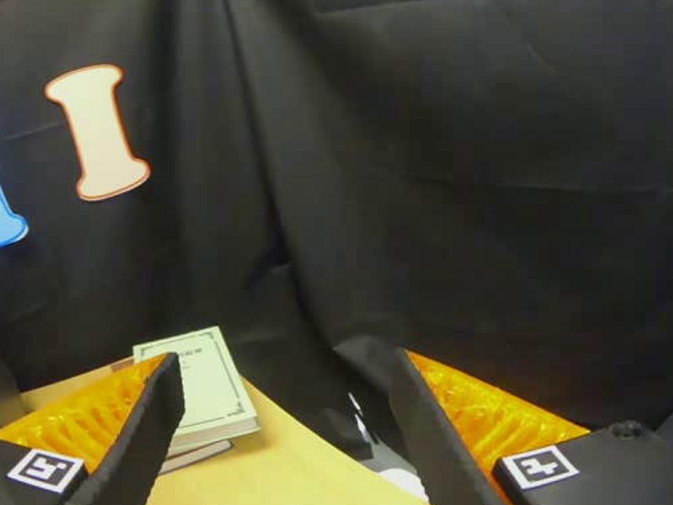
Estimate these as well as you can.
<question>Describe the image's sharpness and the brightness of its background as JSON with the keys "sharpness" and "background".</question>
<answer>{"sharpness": "slightly soft", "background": "dark"}</answer>
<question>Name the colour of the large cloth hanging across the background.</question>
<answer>Black</answer>
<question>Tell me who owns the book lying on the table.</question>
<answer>I can't tell who owns the book from this photo.</answer>
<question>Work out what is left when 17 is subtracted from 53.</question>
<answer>Subtracting 17 from 53 leaves 36.</answer>
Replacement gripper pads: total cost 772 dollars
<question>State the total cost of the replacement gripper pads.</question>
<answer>The replacement gripper pads cost 772 dollars in total.</answer>
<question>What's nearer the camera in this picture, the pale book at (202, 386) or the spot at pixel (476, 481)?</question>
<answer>spot at pixel (476, 481)</answer>
